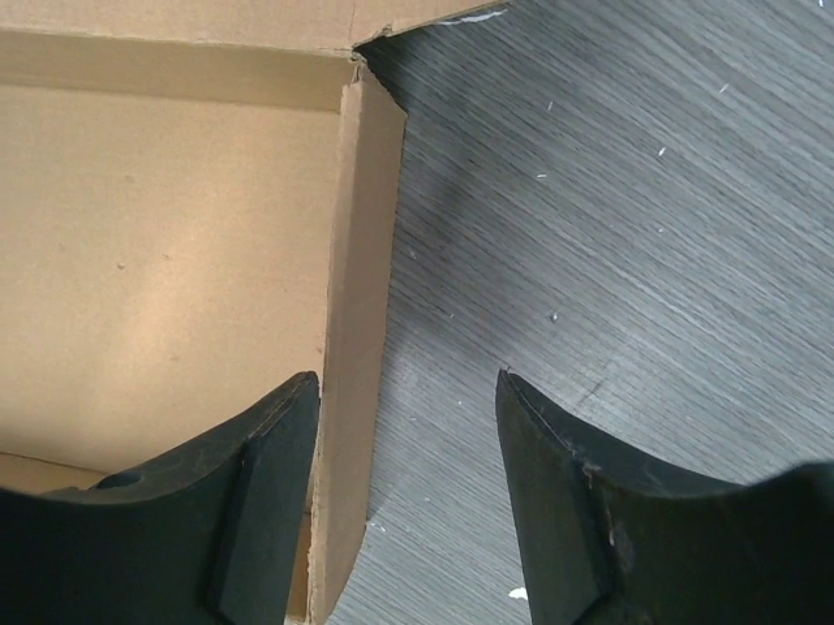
Input: How far must the arm move sideways so the gripper is aligned with the lid (meters)?
Output: left: 0.031
Input: Am I, at my fingertips, closer than 0.2 m to the box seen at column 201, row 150? Yes or no?
Output: yes
Input: how far do I still have to push forward to be even with the lid
(Unit: meters)
Output: 0.066
